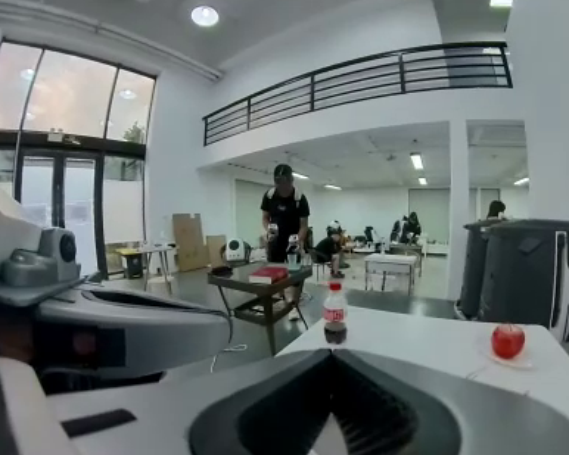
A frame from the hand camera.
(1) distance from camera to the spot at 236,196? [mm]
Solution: 15091 mm
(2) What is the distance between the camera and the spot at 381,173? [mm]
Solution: 11926 mm
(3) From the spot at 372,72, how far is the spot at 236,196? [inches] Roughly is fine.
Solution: 430 in
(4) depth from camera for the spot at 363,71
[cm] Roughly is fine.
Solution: 708 cm
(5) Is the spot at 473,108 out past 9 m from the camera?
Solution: no
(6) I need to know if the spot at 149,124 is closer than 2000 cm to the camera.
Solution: yes
